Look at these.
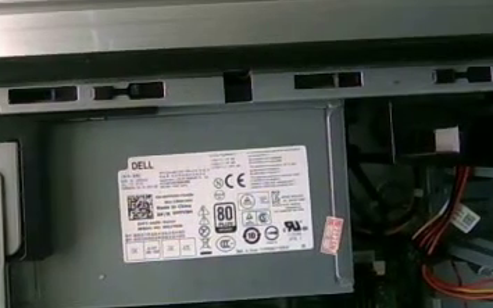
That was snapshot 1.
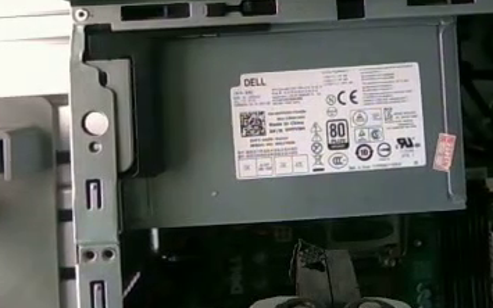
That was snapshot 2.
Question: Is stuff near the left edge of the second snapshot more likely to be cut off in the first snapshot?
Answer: yes

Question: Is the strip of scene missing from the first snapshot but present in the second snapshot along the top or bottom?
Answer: bottom

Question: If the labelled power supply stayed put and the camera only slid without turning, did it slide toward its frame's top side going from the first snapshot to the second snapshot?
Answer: no

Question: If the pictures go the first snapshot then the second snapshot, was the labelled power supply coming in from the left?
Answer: yes

